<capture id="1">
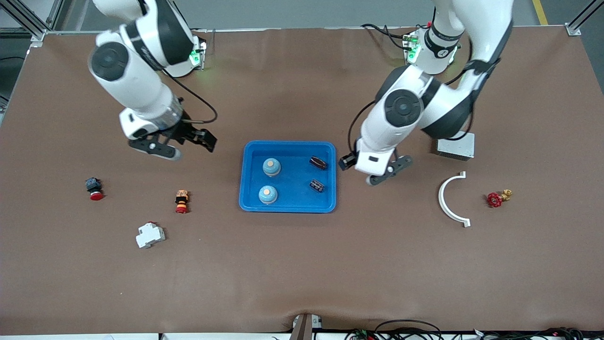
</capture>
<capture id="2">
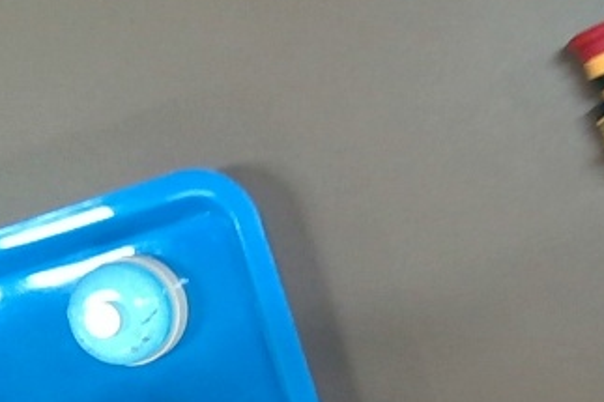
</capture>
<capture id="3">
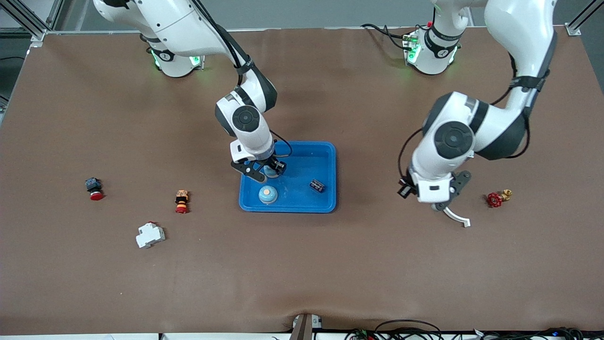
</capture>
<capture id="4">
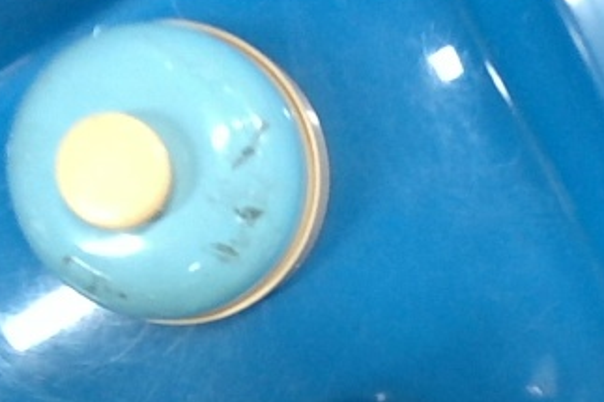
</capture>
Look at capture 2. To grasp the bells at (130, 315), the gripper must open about 0.06m.
